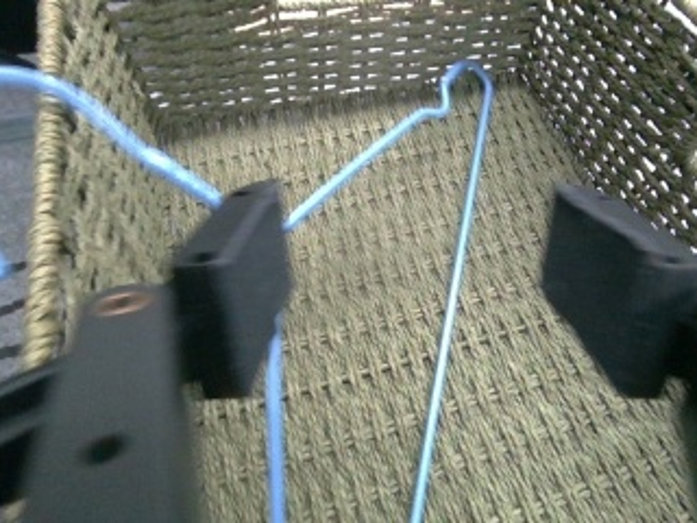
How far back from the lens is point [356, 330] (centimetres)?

23.9 centimetres.

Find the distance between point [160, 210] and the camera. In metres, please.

0.258 metres.

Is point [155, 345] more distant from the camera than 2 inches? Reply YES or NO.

YES.

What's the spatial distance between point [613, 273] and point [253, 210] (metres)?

0.069 metres.

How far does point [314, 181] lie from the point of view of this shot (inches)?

11.2 inches.

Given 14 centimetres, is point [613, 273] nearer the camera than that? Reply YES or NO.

YES.

